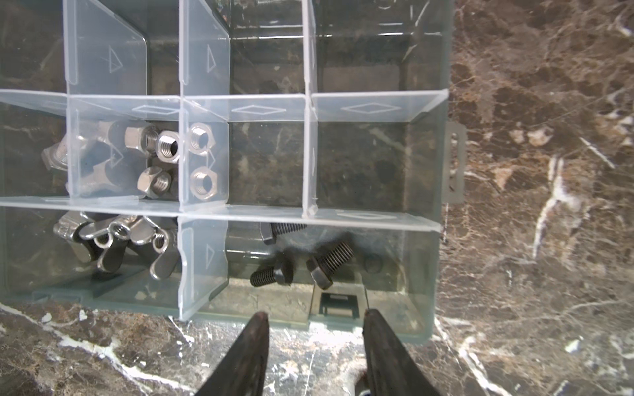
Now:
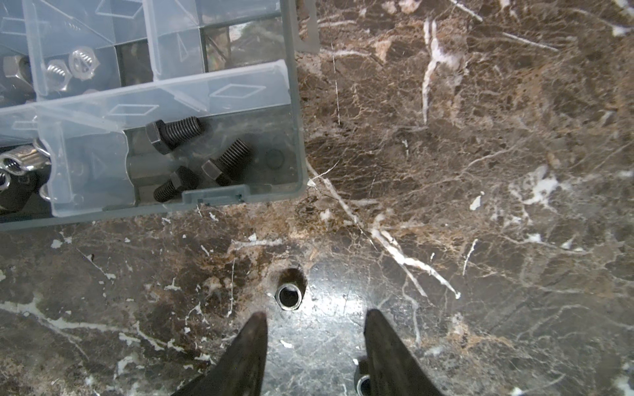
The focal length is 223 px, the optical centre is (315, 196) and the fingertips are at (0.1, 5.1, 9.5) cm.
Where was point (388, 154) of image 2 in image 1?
[490, 281]
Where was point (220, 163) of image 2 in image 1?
[325, 266]
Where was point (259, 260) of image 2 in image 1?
[340, 355]
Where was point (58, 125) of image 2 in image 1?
[191, 230]
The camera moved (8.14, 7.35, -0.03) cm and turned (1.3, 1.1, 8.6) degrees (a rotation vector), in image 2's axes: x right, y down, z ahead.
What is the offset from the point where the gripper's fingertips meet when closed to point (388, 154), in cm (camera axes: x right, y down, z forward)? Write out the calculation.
Match in image 1: (490, 281)
Lens distortion: small
Corrected for the turn = (490, 281) rotated by (-1.3, -1.1, -8.6) degrees = (495, 259)
Shift in x = 495 - 388 = 107 px
Pixels from centre = 495 - 315 = 180 px
Depth = (focal length × move right - pixels from centre × move ahead) / shift = (223 × 8.14 - 180 × (-0.03)) / 107 = (1815.22 - (-5.4)) / 107 = 1820.62 / 107 = 17.0 cm
Right of the camera ≈ 5.6 cm
Down from the camera ≈ -3.0 cm
From the fingertips = (right, down, depth) - fingertips = (5.6, -3.0, 17.0) - (0.1, 5.1, 9.5) = (5.5, -8.1, 7.5) cm
If I closed now, would that point be between the fingertips? no
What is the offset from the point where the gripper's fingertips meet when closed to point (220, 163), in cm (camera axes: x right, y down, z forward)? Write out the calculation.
Match in image 1: (325, 266)
Lens distortion: small
Corrected for the turn = (325, 266) rotated by (-1.3, -1.1, -8.6) degrees = (332, 270)
Shift in x = 332 - 220 = 112 px
Pixels from centre = 332 - 315 = 17 px
Depth = (focal length × move right - pixels from centre × move ahead) / shift = (223 × 8.14 - 17 × (-0.03)) / 112 = (1815.22 - (-0.51)) / 112 = 1815.73 / 112 = 16.2 cm
Right of the camera ≈ -6.9 cm
Down from the camera ≈ -2.2 cm
From the fingertips = (right, down, depth) - fingertips = (-6.9, -2.2, 16.2) - (0.1, 5.1, 9.5) = (-7.0, -7.3, 6.7) cm
If I closed now, would that point be between the fingertips? no
